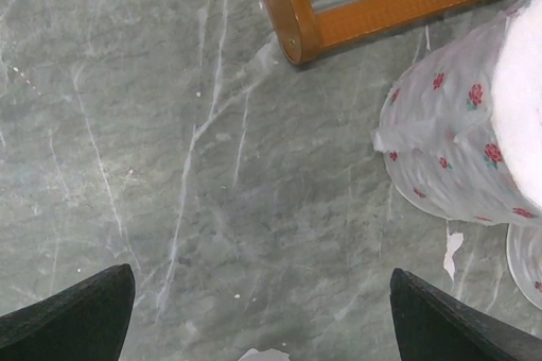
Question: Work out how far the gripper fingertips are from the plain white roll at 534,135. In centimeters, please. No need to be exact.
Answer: About 14cm.

